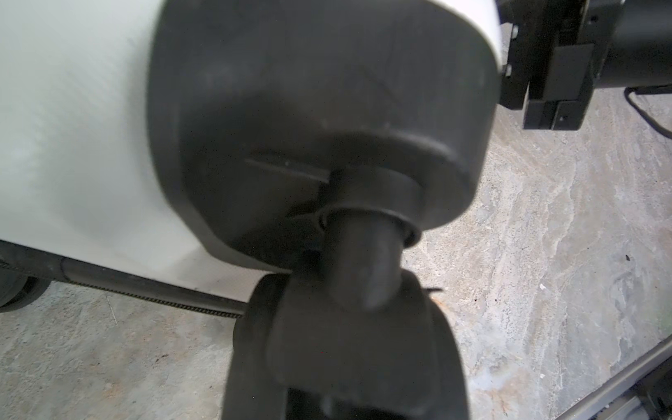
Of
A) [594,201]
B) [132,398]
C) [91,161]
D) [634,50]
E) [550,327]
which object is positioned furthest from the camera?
[594,201]

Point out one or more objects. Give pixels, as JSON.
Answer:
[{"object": "black spinner wheel", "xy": [353, 342]}]

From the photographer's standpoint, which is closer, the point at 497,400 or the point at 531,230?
the point at 497,400

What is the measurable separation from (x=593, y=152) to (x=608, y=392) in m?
0.272

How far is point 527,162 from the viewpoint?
0.358 m

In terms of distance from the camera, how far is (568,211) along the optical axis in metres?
0.350

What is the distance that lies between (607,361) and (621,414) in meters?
0.045

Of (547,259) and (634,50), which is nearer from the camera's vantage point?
(634,50)

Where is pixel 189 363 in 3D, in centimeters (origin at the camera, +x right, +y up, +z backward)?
(-11.8, -11.5, -21.5)

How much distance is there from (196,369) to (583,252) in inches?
16.86

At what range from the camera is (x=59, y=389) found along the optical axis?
0.628 feet

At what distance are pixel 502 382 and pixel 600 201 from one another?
260 millimetres

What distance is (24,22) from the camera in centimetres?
5.0

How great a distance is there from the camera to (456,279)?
0.951 feet

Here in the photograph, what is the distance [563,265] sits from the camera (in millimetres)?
326

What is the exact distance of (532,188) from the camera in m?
0.348

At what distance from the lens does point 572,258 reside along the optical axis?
13.03 inches

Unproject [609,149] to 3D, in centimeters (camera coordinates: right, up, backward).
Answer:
(37.3, 7.6, -39.7)
